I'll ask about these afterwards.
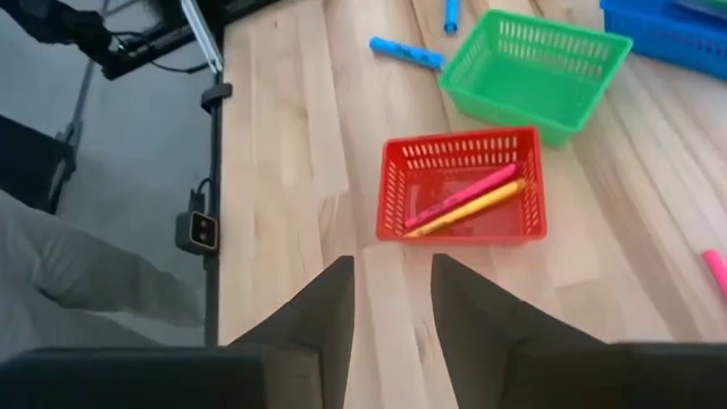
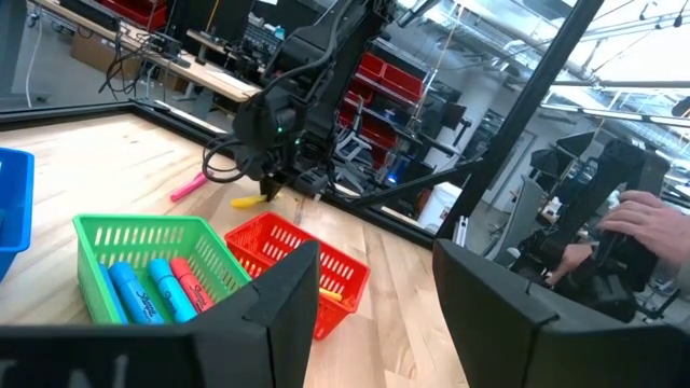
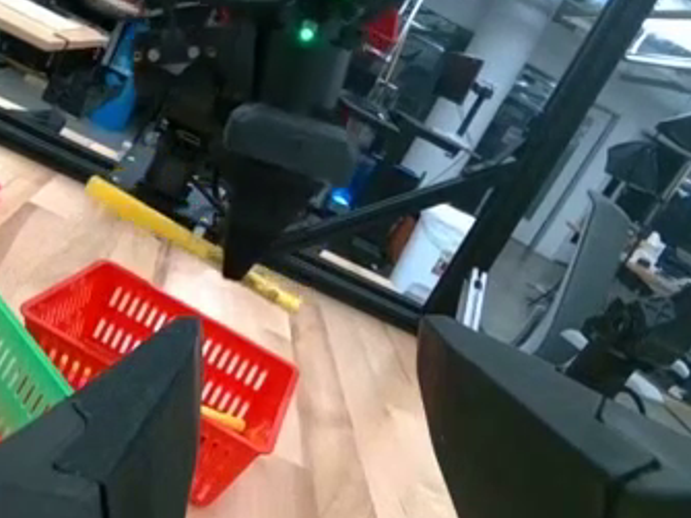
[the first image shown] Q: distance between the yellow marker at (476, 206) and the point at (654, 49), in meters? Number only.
0.245
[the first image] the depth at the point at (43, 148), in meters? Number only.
2.022
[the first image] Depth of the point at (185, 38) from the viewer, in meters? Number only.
0.701
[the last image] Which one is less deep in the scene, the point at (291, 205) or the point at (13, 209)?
point at (291, 205)
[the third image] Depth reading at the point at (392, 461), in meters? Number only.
0.527
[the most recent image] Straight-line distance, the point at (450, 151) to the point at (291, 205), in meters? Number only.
3.748
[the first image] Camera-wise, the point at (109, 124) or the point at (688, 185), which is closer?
point at (688, 185)
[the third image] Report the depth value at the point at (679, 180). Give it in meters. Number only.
4.918
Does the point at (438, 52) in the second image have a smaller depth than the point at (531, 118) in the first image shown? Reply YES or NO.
NO.
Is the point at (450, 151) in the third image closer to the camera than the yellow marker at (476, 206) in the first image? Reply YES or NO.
NO.
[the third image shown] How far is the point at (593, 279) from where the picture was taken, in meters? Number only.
1.909
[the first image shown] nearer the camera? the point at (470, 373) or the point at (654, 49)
point at (470, 373)
